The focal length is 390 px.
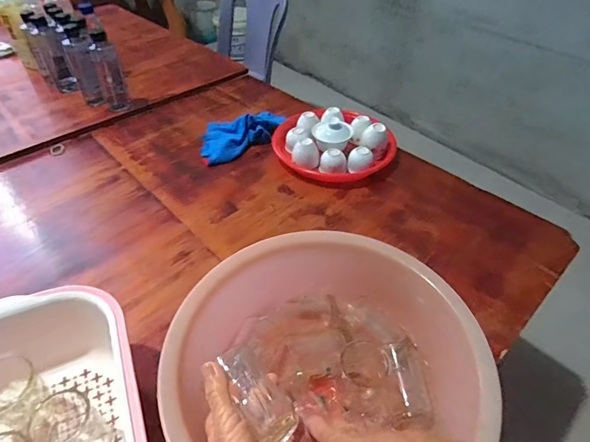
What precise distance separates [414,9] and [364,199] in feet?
4.17

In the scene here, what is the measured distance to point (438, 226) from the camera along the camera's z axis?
0.68 m

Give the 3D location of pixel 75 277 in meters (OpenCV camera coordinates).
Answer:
(-0.336, 0.087, 0.600)

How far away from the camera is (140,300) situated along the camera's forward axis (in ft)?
1.89

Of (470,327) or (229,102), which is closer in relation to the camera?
(470,327)

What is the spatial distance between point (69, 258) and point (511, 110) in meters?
1.50

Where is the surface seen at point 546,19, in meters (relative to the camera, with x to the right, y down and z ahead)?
(0.798, -0.638, 1.242)

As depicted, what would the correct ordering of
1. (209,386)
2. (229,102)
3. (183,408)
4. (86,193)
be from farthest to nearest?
(229,102) > (86,193) > (183,408) > (209,386)

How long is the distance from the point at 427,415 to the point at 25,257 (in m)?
0.63

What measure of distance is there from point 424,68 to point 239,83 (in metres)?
1.02

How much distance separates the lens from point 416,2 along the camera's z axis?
1593mm

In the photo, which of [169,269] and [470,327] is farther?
[169,269]

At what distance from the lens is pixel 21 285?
0.58 meters

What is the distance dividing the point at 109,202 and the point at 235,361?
0.42 meters

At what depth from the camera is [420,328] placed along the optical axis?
477 mm

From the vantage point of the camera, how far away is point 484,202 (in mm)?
709

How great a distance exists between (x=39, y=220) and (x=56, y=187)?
9.6 cm

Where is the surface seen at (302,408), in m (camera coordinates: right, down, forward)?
(0.009, 0.216, 0.451)

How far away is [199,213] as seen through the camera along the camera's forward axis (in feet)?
2.30

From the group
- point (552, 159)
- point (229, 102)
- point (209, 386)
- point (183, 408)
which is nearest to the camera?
point (209, 386)

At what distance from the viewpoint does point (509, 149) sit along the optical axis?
1536 millimetres

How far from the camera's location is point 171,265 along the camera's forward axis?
61.7cm

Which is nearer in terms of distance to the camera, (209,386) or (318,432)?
(209,386)
